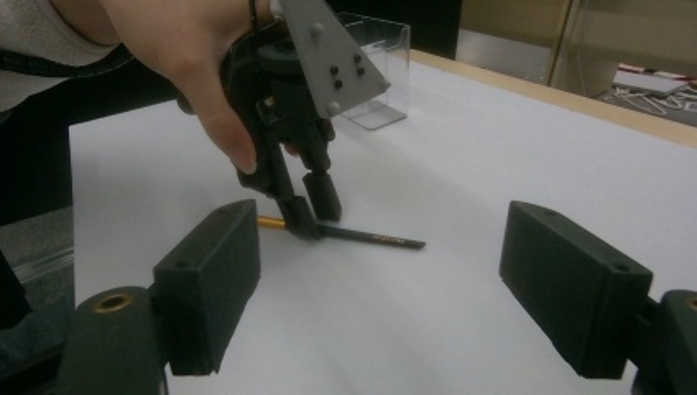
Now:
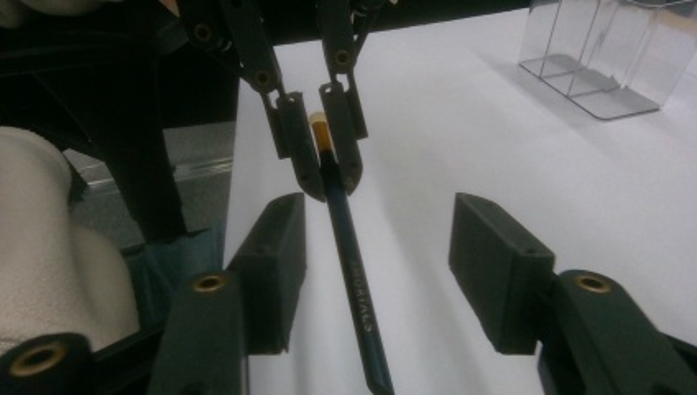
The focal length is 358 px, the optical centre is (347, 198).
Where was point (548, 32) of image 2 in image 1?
hidden
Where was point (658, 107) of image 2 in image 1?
[405, 116]
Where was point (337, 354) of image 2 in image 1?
hidden
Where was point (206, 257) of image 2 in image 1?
[61, 321]
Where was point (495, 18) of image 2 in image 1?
hidden
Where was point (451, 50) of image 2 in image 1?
hidden
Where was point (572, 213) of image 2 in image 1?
[353, 194]
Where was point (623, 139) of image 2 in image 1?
[386, 140]
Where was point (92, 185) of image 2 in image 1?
out of view
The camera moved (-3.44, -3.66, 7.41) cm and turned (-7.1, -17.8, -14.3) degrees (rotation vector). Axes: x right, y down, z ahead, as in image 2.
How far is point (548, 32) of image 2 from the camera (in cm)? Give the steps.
Match in image 1: hidden, so can't triangulate
Estimated depth ≈ 31.7 cm
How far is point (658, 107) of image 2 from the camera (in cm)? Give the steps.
Match in image 1: (405, 116)
Lens distortion: small
Corrected for the turn = (405, 116) rotated by (7.1, 17.8, 14.3) degrees = (562, 90)
Disparity in x = 562 - 658 = -96 px
Pixels from centre = 562 - 347 = 215 px
Depth = (focal length * move right - pixels from centre * move ahead) / disparity = (358 * (-3.44) - 215 * 7.41) / (-96) = (-1231.52 - 1593.15) / (-96) = -2824.67 / (-96) = 29.4 cm
